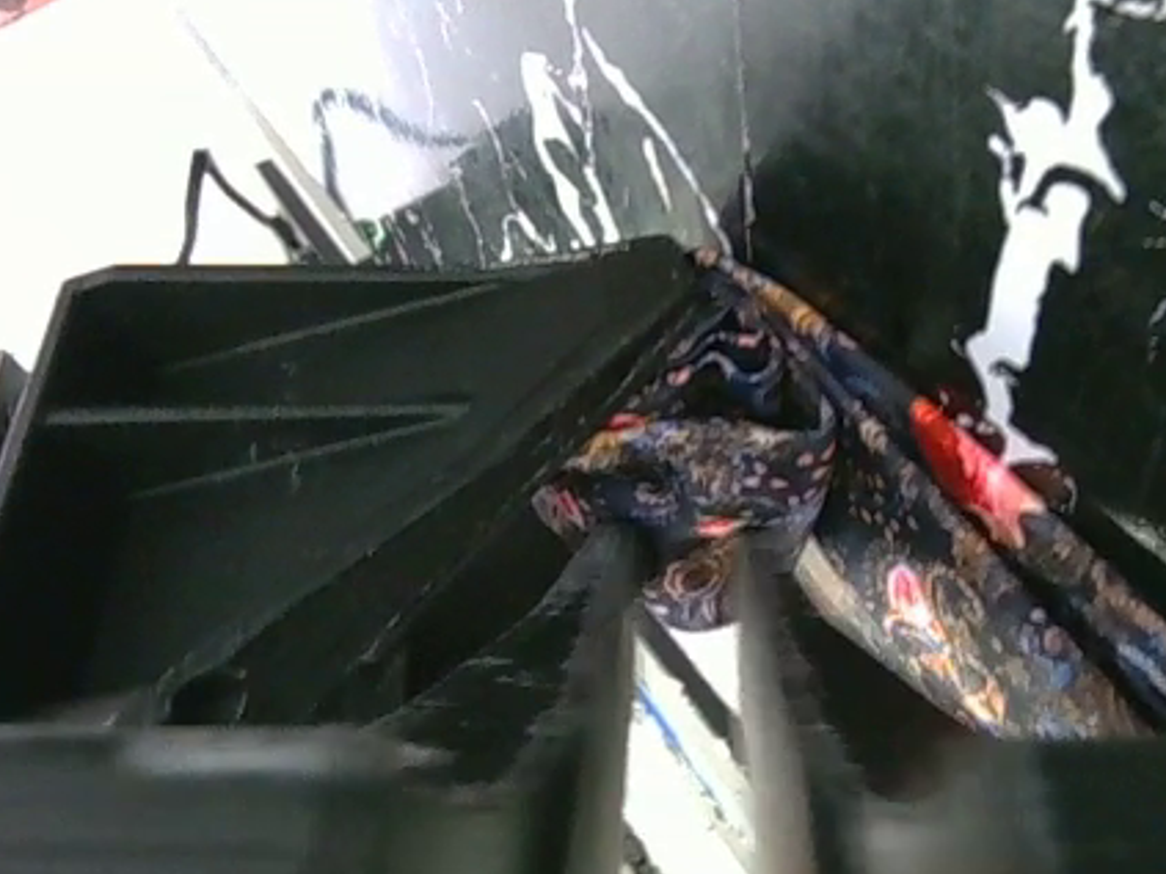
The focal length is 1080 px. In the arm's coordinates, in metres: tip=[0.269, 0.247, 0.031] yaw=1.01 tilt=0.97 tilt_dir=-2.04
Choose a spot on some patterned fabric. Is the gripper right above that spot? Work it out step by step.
Patterned fabric: pixel (773, 428)
Spot straight below the gripper: (687, 546)
Error right in the image ~ -0.004 m
Error up in the image ~ 0.010 m
Image right, in the arm's axes = (cos(yaw), sin(yaw)) = (cos(1.01), sin(1.01)) = (0.532, 0.847)
Image up, in the arm's axes = (-sin(yaw), cos(yaw)) = (-0.847, 0.532)
Move = error right * image right + error up * image up = -0.004 * (0.532, 0.847) + 0.010 * (-0.847, 0.532) = (-0.011, 0.002) m
Target = tip + move = (0.269, 0.247) + (-0.011, 0.002) = (0.258, 0.249) m
Distance to move = sqrt((-0.011)**2 + 0.002**2) = 0.011 m
Lined up (within 0.02 m)? 0.011 < 0.02, so yes
